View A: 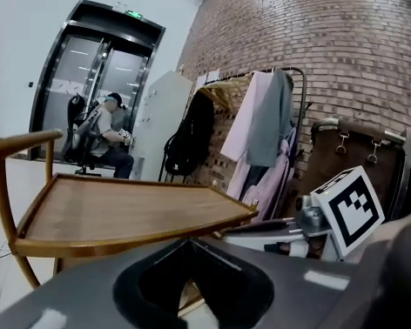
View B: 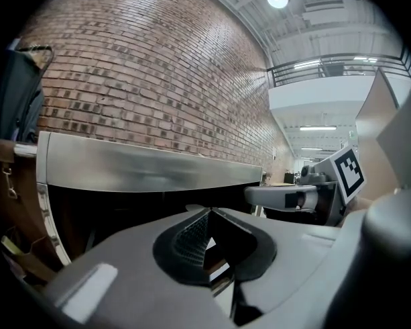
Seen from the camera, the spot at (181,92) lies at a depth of 0.689 m.
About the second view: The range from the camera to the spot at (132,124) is 0.516 m.
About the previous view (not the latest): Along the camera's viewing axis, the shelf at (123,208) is 0.248 m out.
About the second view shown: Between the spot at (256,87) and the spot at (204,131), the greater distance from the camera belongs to the spot at (256,87).
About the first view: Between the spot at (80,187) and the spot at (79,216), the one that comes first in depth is the spot at (79,216).
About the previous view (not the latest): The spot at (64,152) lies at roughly 0.957 m from the camera.
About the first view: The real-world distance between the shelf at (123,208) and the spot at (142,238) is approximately 0.117 m.
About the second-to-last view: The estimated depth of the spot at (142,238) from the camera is 0.170 m.
